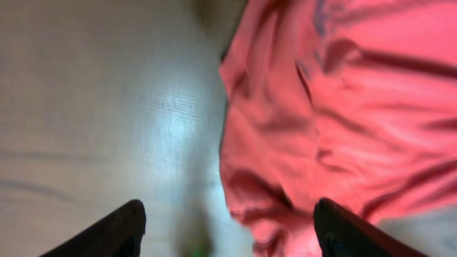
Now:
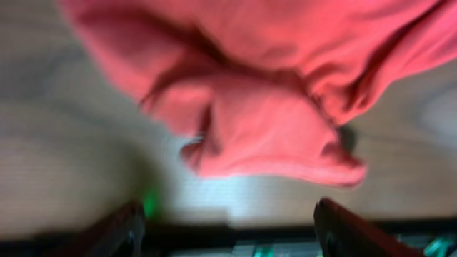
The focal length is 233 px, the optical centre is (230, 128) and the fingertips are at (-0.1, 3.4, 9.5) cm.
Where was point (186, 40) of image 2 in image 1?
[275, 196]
